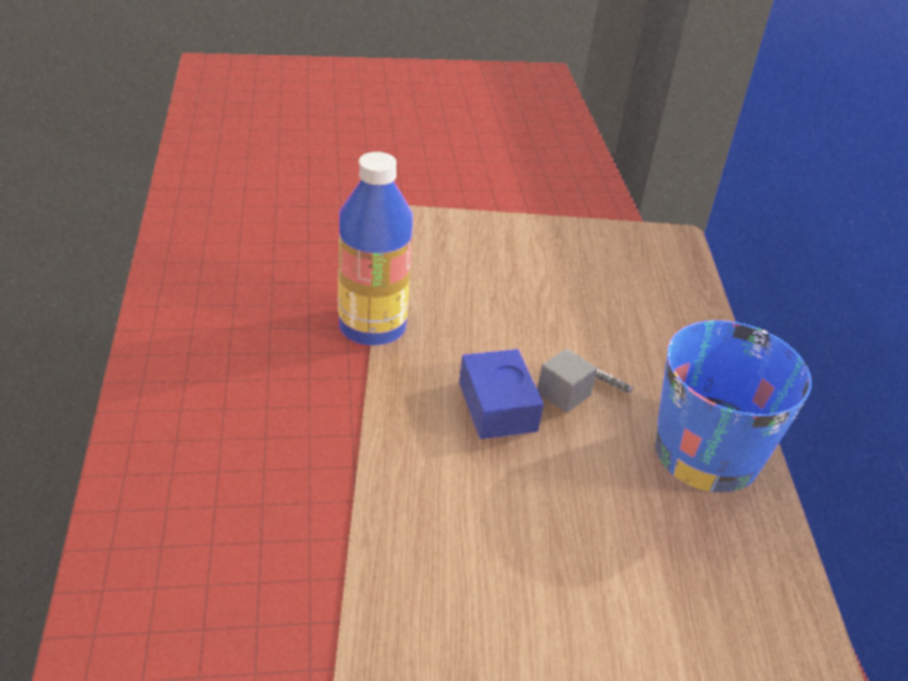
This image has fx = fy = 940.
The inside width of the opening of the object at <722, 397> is 10.7 cm.
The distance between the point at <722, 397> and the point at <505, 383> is 18.7 cm.
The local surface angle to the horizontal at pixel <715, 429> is 84°.
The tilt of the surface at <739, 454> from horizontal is 83°.
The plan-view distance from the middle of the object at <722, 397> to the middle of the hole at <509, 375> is 17.4 cm.
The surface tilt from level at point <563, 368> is 1°.
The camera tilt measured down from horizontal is 40°.
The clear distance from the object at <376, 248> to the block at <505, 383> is 7.7 cm.
